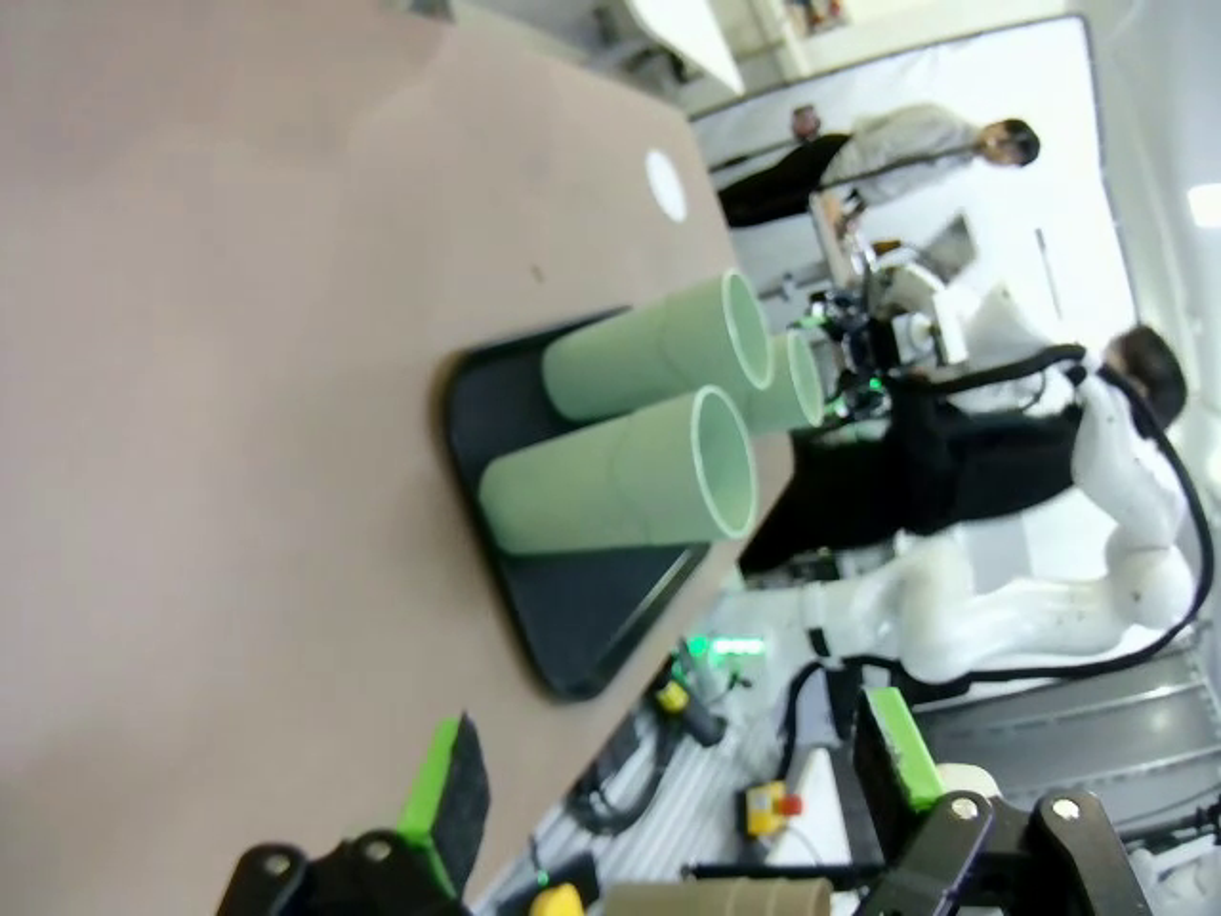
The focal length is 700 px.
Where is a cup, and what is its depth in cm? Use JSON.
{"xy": [659, 476], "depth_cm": 36.7}
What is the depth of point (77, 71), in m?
0.23
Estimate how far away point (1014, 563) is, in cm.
216.4
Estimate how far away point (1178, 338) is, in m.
3.05
